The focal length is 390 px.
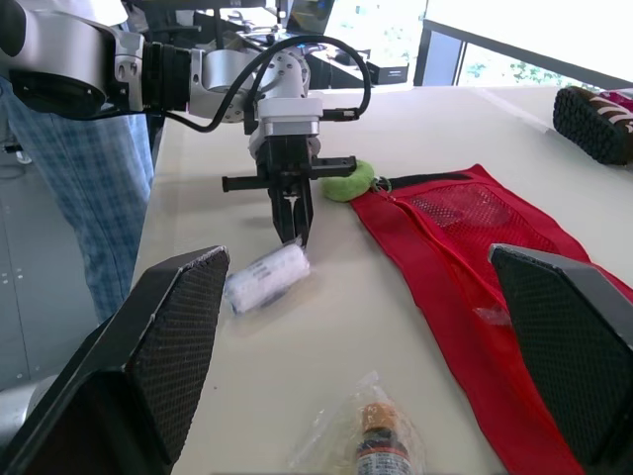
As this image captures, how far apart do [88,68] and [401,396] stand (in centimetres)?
34.4

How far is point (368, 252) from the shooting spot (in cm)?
34.7

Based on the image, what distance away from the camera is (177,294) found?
0.232 ft

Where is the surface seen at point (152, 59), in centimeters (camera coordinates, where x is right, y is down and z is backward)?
(-14.9, -15.9, -34.2)

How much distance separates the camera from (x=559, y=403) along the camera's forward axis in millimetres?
74

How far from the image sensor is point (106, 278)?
2.734 ft

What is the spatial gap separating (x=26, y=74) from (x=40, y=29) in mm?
36

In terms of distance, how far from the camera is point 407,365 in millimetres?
252

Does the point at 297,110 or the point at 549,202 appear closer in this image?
the point at 297,110

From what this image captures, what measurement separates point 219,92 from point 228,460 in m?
0.299

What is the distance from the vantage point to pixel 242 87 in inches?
13.52

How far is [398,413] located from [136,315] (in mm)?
193

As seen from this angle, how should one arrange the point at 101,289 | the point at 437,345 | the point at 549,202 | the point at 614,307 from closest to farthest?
1. the point at 614,307
2. the point at 437,345
3. the point at 549,202
4. the point at 101,289

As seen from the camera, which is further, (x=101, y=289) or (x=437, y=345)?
(x=101, y=289)

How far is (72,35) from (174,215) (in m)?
0.170

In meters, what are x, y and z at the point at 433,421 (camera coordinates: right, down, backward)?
(0.067, 0.107, -0.221)

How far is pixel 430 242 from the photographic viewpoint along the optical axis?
334 millimetres

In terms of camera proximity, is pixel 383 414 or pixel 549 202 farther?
pixel 549 202

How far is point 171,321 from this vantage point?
0.222 feet

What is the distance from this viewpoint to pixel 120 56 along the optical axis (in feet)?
1.075

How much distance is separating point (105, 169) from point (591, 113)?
2.511 feet

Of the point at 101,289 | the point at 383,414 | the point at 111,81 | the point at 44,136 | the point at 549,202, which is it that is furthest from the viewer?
the point at 101,289

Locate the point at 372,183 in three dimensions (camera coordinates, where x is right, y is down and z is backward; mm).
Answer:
(59, -58, -418)
